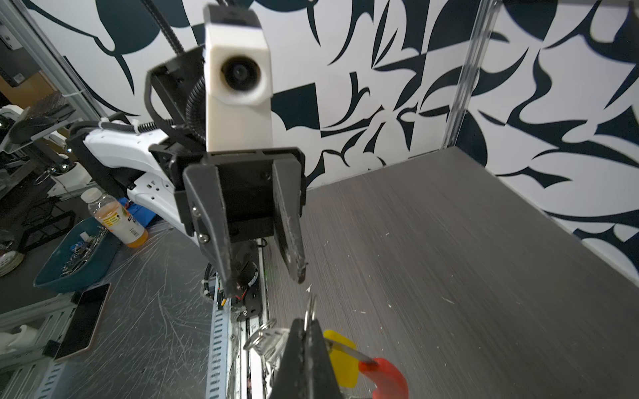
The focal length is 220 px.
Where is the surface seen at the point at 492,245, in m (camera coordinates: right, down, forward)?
(0.441, 0.097, 0.523)

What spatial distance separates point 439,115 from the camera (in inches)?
30.29

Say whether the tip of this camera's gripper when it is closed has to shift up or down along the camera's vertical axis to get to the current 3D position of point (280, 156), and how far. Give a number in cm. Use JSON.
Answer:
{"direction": "up", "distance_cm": 8.4}

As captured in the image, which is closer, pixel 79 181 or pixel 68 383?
pixel 68 383

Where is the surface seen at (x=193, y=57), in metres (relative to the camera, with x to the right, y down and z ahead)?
(-0.093, -0.113, 0.187)

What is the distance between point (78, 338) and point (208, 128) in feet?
2.260

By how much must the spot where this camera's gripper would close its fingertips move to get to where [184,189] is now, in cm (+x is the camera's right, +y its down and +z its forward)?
(-8.7, -5.9, 7.1)

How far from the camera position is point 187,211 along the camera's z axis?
0.171 meters

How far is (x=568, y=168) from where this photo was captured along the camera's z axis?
514 mm

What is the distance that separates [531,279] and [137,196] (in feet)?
2.624

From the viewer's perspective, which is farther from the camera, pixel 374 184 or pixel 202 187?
pixel 374 184

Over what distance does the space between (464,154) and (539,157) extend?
7.96 inches

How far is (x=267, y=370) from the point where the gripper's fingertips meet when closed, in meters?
0.426

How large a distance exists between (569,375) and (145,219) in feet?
3.454

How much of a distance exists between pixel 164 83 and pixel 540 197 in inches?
33.06

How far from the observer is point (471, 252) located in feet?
1.704

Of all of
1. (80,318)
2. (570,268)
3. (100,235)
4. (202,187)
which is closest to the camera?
(202,187)

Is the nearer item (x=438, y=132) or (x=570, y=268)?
(x=570, y=268)

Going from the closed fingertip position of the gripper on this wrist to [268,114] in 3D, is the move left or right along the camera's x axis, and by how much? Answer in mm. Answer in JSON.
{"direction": "left", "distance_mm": 24}

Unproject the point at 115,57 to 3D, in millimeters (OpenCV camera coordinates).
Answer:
(-418, -301, 497)

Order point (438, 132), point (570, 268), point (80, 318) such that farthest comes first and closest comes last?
point (438, 132) → point (80, 318) → point (570, 268)

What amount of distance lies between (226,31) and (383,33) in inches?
24.51

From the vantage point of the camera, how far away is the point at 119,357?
1.595ft

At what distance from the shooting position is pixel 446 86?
0.710 meters

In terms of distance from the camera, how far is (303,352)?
75 millimetres

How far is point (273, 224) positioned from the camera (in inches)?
7.47

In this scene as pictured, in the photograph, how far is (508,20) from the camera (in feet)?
1.834
